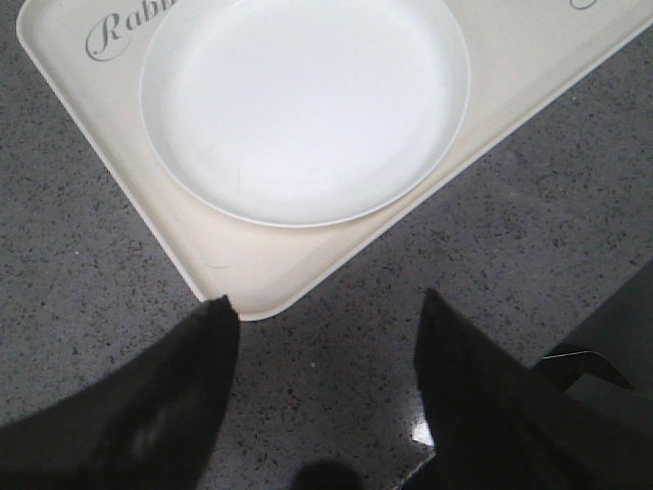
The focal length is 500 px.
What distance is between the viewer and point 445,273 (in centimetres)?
25.9

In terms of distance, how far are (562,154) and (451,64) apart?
0.080m

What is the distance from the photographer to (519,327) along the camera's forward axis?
0.248 m

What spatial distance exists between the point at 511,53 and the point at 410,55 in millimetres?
60

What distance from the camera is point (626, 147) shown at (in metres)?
0.277

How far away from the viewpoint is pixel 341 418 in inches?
9.40

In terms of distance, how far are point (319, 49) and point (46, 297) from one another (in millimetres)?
210

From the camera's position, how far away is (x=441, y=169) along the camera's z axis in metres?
0.277

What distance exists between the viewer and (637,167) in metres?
0.272

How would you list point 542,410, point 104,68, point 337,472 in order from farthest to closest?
1. point 104,68
2. point 337,472
3. point 542,410

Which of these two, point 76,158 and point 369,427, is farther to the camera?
point 76,158

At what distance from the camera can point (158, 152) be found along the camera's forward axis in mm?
275

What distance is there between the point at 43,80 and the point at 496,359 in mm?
333

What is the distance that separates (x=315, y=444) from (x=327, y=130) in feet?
0.546

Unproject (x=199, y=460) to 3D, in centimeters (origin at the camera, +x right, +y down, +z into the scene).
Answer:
(-2.4, 4.5, 9.6)

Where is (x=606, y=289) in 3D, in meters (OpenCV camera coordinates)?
(0.139, 0.033, 0.252)

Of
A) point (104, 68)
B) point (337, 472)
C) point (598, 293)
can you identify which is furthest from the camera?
point (104, 68)

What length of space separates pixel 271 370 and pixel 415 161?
0.133 meters

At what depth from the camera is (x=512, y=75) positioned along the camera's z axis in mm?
295

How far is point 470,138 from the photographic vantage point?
283 millimetres

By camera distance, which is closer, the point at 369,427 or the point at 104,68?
the point at 369,427

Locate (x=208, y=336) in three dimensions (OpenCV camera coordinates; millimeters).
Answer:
(-24, 23, 101)
